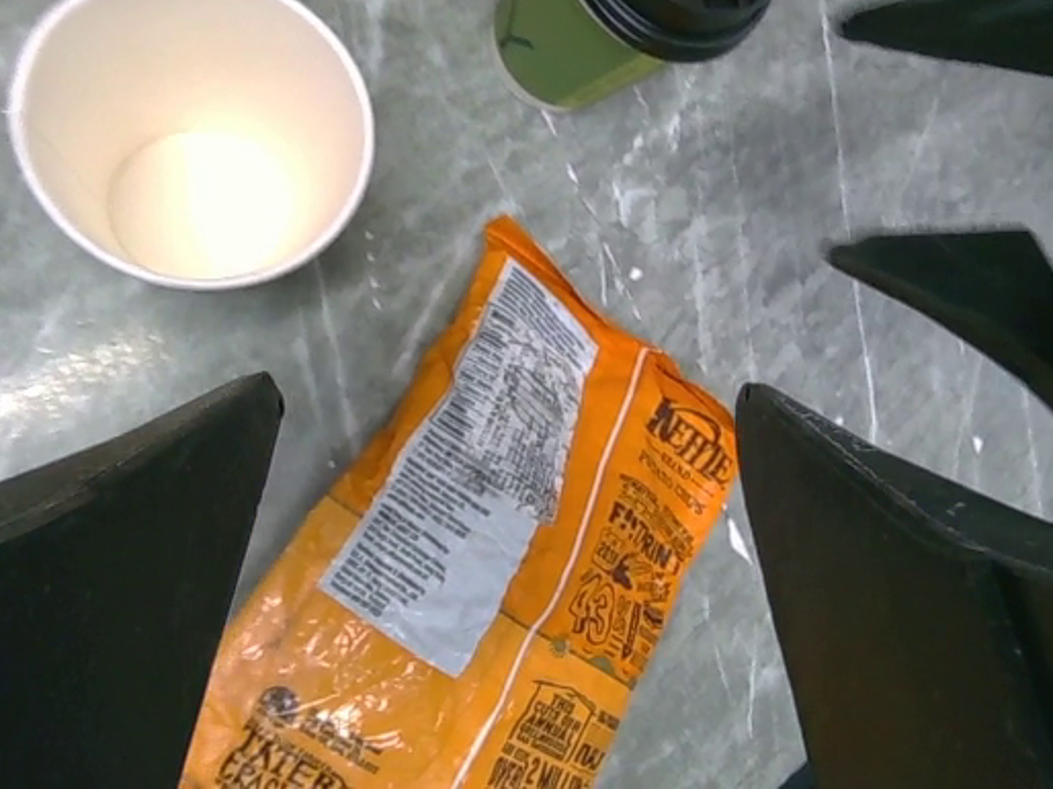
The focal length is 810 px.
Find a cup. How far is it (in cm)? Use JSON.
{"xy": [193, 113], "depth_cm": 29.4}
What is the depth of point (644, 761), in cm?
35.9
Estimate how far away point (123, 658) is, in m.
0.096
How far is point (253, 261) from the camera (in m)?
0.316
